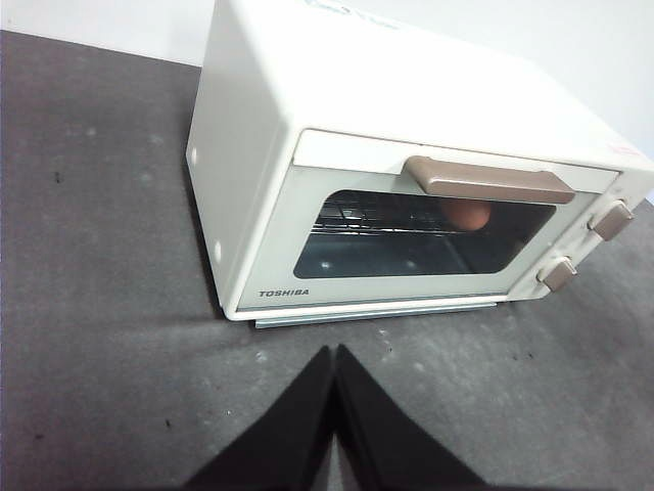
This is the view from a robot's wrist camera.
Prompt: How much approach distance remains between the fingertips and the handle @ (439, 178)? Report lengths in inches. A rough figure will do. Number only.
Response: 7

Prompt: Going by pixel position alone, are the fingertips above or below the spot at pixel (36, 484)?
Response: above

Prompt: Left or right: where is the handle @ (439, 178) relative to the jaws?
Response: right

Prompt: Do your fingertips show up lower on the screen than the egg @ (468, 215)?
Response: yes

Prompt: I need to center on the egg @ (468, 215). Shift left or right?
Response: right

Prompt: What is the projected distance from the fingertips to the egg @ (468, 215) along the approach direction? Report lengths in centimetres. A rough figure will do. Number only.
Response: 29

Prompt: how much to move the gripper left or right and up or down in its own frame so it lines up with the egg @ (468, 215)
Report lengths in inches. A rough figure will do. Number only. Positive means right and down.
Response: (5, 2)

